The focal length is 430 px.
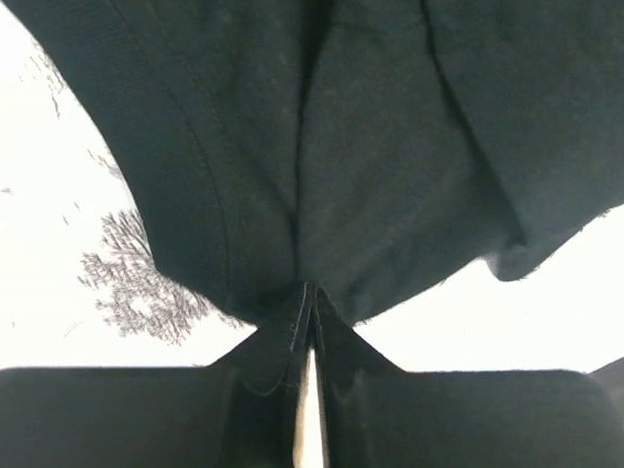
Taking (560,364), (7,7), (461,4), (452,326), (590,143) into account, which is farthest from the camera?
(560,364)

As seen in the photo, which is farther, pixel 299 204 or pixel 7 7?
pixel 299 204

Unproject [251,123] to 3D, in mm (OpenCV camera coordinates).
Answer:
(-16, -29, 116)

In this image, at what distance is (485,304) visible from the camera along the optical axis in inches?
7.94

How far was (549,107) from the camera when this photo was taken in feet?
0.433

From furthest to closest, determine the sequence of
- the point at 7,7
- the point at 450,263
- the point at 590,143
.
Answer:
the point at 450,263, the point at 590,143, the point at 7,7

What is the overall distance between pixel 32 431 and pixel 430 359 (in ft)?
0.672

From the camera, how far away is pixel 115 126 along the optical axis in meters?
0.106

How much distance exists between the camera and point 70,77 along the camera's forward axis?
9.7 cm

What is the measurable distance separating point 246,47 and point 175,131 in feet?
0.089

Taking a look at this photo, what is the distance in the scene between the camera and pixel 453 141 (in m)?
0.136

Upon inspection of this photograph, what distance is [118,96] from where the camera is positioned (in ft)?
0.333

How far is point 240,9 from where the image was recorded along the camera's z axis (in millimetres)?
99

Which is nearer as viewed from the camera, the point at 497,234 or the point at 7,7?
the point at 7,7

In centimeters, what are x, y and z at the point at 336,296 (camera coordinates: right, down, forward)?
(0.9, 2.2, 15.4)

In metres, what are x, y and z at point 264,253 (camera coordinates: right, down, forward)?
(-0.015, 0.006, 0.135)

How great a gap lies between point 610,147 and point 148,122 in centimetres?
14.3

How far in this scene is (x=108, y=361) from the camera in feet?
0.487

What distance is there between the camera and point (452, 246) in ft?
0.516

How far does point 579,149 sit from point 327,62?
0.089 m

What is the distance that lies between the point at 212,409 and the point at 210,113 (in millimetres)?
92
